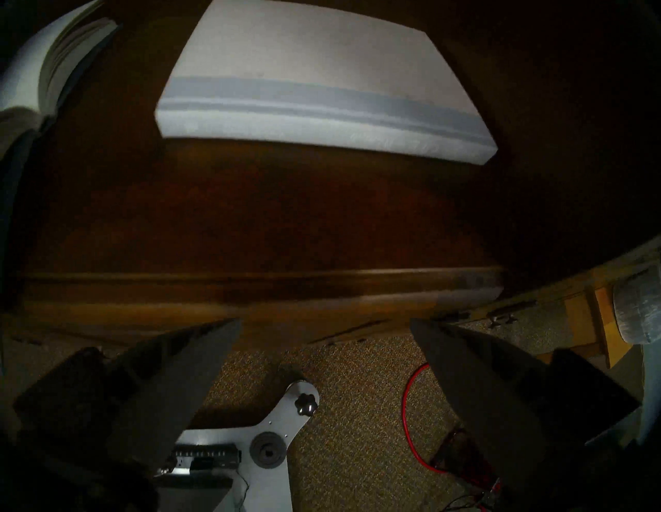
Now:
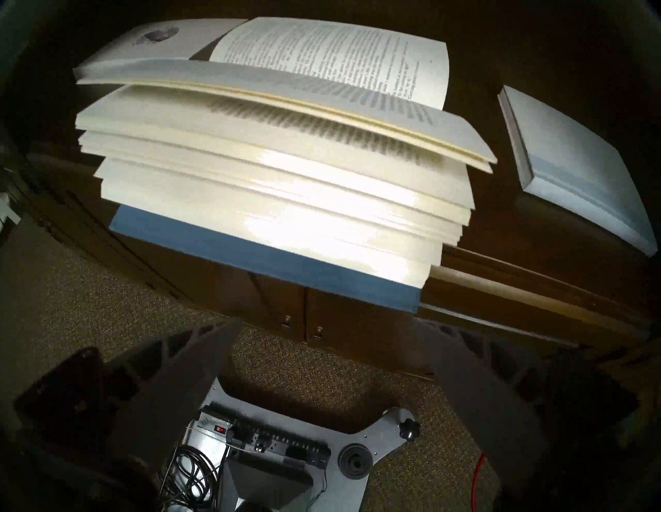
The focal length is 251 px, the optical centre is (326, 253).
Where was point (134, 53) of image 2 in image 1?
out of view
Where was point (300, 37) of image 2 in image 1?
out of view
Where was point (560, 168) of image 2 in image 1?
[232, 79]
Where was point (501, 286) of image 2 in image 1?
[101, 309]
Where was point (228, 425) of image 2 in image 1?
hidden
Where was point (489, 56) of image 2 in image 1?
out of view
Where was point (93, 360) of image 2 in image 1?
on the gripper
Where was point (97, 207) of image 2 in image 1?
out of view
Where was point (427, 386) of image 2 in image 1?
[326, 347]
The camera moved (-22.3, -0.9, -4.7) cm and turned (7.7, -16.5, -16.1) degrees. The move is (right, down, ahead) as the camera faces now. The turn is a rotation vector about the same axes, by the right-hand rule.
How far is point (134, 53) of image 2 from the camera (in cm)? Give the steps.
In image 1: out of view, so can't triangulate
Estimated depth ≈ 25.5 cm
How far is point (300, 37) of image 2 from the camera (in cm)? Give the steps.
In image 1: out of view, so can't triangulate
Estimated depth ≈ 22.8 cm
